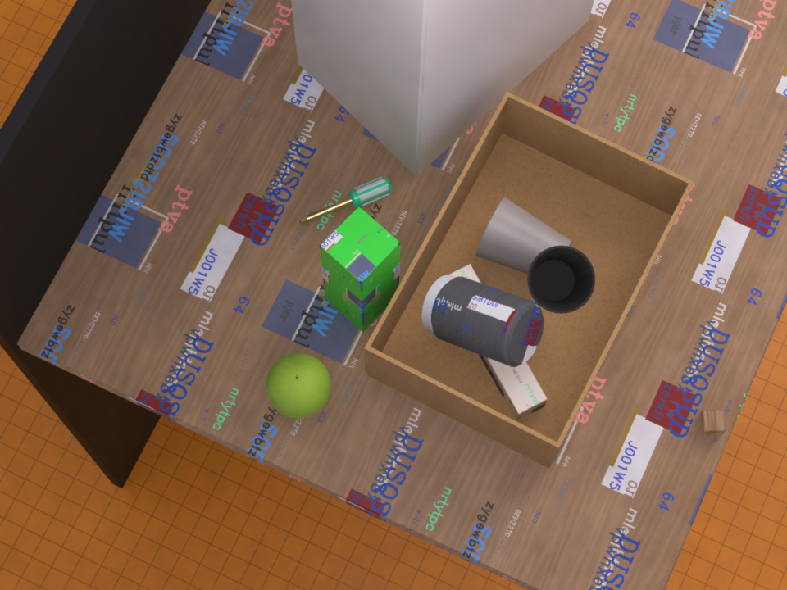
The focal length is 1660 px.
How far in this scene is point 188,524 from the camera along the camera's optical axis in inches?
117.21

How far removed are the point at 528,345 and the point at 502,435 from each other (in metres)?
0.123

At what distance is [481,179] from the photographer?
2177mm

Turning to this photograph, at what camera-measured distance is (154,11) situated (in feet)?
6.754

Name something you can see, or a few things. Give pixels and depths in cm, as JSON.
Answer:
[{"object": "cup", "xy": [561, 279], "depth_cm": 206.2}, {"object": "block", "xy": [711, 422], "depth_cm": 205.7}]

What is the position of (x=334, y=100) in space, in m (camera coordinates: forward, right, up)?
(2.213, -0.079, 0.260)

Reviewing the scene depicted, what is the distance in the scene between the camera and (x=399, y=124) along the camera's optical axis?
2.075 meters

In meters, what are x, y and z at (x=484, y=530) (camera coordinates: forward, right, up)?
(2.041, 0.112, -0.290)

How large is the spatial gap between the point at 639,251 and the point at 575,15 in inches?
12.71

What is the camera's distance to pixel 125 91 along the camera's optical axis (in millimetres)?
2087

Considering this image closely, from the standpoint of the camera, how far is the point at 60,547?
2.963m

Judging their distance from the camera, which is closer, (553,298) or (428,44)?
(428,44)

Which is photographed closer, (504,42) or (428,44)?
(428,44)

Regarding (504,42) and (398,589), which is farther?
(398,589)

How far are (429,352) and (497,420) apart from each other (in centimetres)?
16.7

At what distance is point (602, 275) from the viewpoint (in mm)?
2138

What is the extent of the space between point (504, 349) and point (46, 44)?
1.632 m

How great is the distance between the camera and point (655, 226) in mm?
2159
